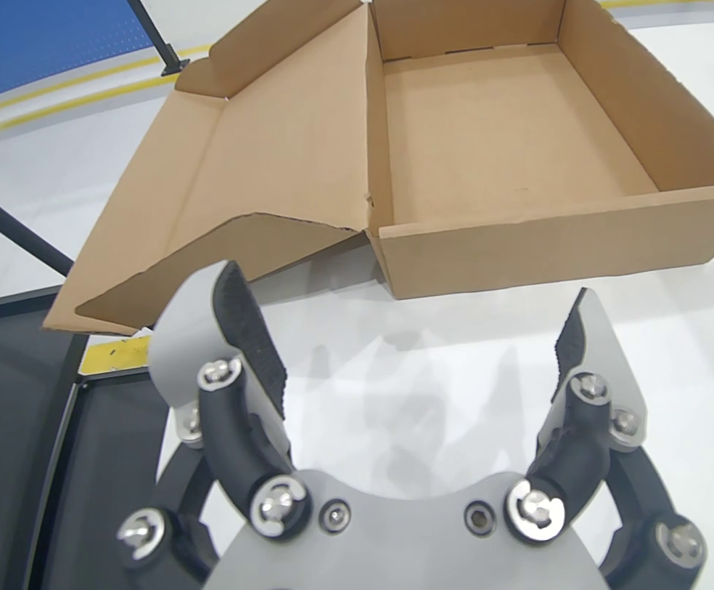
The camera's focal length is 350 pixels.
Between the point at (604, 72) and the point at (445, 453), the one more in the foreground is the point at (445, 453).
The point at (231, 14) has a depth from the camera of 1494 millimetres.
Out of the point at (35, 302) and the point at (697, 483), closest to the camera is the point at (697, 483).
The point at (397, 314) has a depth from the camera of 228 millimetres.
The distance between the lens and the point at (218, 198) is 309 millimetres.
The real-world distance between the point at (445, 453) and the point at (231, 14) is approximately 1975 millimetres.
